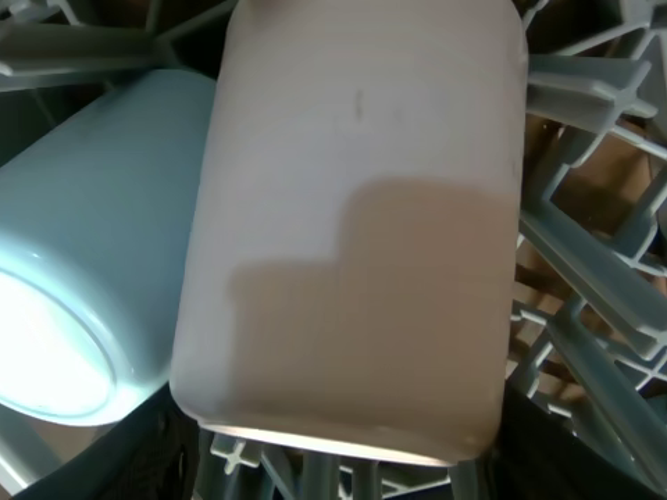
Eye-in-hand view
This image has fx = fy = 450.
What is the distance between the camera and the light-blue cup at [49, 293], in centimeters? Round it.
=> 8 centimeters.
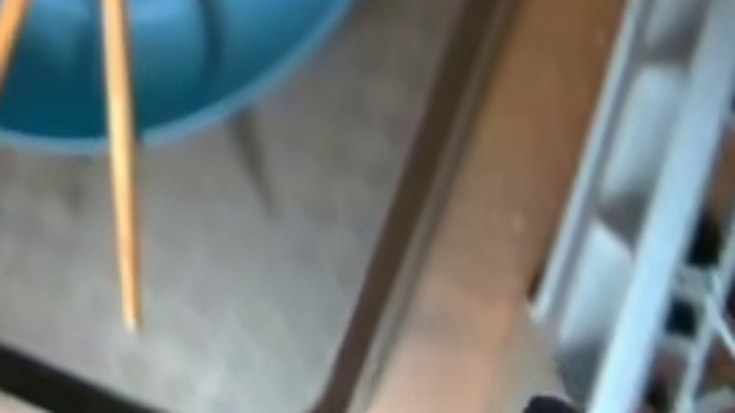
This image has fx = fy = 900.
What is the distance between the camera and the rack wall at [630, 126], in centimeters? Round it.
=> 24 centimeters.
